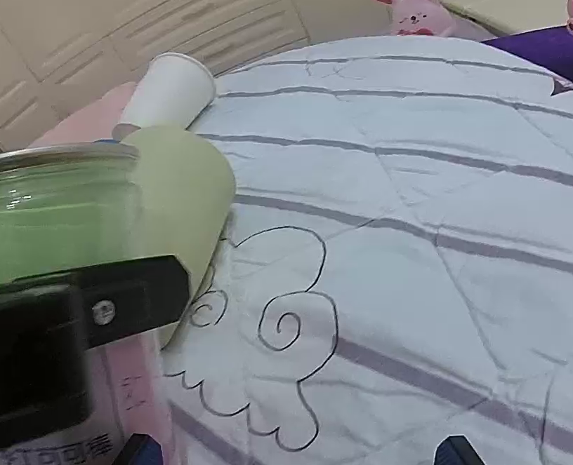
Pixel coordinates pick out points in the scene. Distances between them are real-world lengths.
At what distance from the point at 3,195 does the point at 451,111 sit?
25.1 centimetres

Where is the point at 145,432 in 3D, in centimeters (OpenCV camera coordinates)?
(-4.1, 5.5, 10.8)

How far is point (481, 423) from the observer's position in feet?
0.398

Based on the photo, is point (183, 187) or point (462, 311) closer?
point (462, 311)

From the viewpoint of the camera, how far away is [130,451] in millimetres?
93

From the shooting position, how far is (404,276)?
0.588 feet

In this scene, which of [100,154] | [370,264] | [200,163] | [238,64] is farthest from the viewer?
[238,64]

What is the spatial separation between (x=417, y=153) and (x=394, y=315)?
0.366 feet

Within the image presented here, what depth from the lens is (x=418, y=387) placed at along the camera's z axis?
141 millimetres

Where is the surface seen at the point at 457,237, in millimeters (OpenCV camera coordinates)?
(76, 0, 184)

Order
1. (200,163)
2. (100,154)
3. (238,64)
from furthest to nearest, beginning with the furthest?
(238,64)
(200,163)
(100,154)

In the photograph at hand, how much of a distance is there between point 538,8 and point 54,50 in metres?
1.906

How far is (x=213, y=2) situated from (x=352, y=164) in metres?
1.813

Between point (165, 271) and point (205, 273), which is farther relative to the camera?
point (205, 273)

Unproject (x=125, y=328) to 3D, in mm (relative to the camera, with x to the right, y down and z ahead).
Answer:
(-37, 21, 93)

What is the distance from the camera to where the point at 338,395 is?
0.151 m

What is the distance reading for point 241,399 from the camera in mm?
166

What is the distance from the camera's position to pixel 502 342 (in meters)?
0.139

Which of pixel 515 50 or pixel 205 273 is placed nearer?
pixel 205 273

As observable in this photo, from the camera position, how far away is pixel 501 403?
123mm

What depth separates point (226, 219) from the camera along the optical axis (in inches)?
10.31

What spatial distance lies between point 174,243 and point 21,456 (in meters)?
0.119

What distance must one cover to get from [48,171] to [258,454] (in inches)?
4.74
